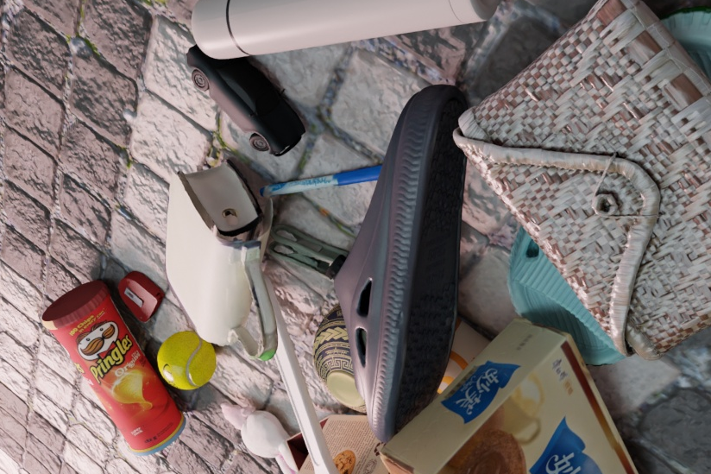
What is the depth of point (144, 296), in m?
0.906
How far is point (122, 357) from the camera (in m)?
0.934
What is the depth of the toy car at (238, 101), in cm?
63.0
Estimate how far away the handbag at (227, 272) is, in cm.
71.0
